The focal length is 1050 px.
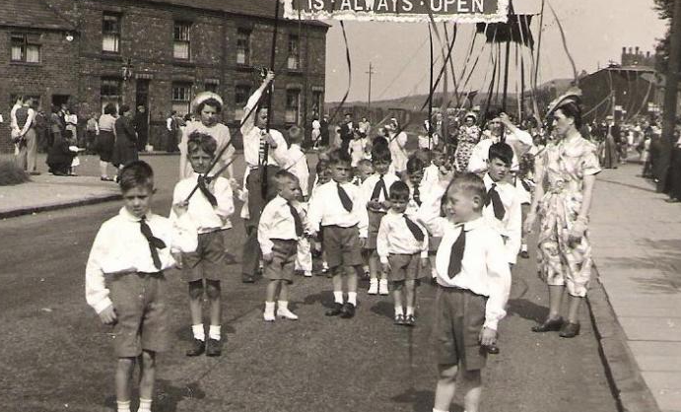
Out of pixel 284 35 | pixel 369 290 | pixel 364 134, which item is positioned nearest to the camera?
pixel 369 290

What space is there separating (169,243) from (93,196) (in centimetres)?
1449

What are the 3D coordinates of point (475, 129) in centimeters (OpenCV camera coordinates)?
(223, -126, 1739)

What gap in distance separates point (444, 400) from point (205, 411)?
141 cm

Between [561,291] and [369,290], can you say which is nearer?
[561,291]

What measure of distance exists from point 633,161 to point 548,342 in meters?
43.3

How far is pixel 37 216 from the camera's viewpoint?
17.0 m

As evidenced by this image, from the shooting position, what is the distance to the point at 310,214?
9.56 metres

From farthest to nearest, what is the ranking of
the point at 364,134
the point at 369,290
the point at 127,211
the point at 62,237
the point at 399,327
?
the point at 364,134
the point at 62,237
the point at 369,290
the point at 399,327
the point at 127,211

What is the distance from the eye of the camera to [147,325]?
5.72 meters

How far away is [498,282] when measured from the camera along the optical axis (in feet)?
18.2

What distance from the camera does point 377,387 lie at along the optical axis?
264 inches

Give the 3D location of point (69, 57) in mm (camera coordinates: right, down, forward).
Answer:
(-11268, -6167, 43692)

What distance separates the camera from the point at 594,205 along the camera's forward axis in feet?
69.6

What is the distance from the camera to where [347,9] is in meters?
11.4

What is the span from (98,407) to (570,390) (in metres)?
3.02

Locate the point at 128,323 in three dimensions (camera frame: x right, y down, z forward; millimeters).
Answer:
(-1133, 630, 5624)

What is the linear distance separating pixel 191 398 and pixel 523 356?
8.93 feet

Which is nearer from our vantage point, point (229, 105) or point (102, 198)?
point (102, 198)

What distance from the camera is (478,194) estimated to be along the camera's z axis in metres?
5.62

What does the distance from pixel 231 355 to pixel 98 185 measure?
52.4 ft

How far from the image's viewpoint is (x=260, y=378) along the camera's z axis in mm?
6808
